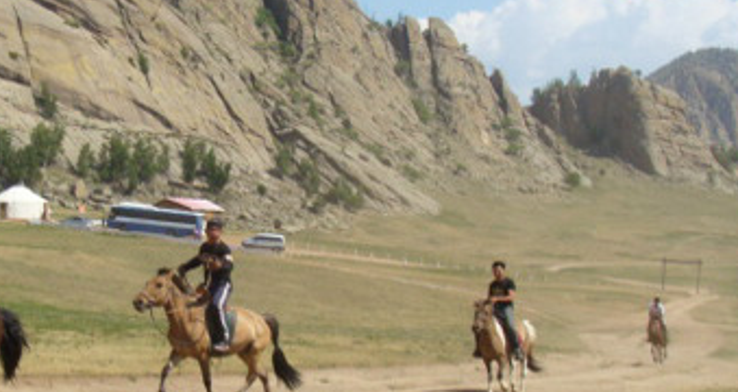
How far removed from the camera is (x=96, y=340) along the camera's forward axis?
33.5m

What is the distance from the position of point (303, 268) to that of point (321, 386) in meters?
51.4

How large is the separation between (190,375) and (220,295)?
754 centimetres

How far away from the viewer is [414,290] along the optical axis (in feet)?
265

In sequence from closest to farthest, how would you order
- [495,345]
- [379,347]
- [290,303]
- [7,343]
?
[7,343] → [495,345] → [379,347] → [290,303]

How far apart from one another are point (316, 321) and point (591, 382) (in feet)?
81.8

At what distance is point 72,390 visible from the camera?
2450 cm

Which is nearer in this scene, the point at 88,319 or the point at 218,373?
the point at 218,373

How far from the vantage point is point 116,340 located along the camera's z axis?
112 feet

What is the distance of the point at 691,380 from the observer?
37.5 m

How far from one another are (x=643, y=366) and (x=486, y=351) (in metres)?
18.0

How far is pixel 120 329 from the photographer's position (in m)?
37.8

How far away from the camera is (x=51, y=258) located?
64.8m

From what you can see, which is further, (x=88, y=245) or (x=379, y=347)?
(x=88, y=245)

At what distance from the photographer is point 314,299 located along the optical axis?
67.7 metres

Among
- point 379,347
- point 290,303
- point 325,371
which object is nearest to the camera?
point 325,371

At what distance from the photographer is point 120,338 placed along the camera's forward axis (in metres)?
35.0

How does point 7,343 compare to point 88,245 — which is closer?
point 7,343

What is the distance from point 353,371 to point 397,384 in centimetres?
216

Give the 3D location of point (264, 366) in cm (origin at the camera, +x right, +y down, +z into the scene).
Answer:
(-217, 352, 2328)

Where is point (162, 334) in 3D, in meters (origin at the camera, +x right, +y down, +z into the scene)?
(-6.99, 4.69, 37.73)

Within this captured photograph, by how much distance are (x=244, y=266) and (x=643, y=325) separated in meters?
26.3

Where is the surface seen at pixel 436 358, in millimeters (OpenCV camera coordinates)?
(2246, 5502, 39024)
